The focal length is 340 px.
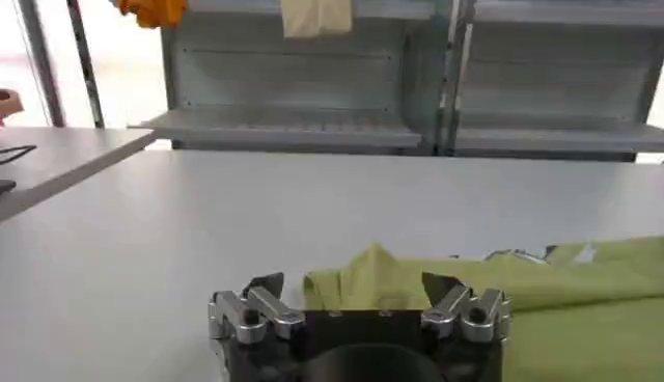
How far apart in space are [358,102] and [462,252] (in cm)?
114.0

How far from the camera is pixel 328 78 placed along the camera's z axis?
1.34 m

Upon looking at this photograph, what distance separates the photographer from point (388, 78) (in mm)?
1339

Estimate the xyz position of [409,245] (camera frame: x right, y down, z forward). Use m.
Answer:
(0.073, 0.048, 0.329)

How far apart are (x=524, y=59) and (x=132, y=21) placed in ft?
5.07

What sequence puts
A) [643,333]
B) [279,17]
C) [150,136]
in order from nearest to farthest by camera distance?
[643,333], [150,136], [279,17]

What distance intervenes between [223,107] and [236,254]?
1176 millimetres

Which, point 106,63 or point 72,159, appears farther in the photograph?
point 106,63

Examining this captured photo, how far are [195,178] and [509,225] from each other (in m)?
0.40

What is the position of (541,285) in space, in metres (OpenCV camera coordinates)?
(0.153, 0.067, 0.251)

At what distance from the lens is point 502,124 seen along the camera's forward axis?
4.051 feet

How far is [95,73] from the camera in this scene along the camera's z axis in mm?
1438

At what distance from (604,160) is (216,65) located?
1627 mm

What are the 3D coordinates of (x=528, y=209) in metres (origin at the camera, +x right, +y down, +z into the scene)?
(0.238, 0.017, 0.415)

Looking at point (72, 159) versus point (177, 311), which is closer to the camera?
point (177, 311)

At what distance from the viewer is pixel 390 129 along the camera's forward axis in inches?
44.14

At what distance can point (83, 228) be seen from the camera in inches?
13.06

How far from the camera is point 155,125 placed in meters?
1.06

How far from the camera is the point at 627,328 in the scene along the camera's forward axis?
228 millimetres

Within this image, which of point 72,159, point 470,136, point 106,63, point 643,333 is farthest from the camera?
point 106,63

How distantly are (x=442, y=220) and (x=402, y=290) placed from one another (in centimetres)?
14.8

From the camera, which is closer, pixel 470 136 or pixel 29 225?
pixel 29 225

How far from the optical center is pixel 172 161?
534 mm
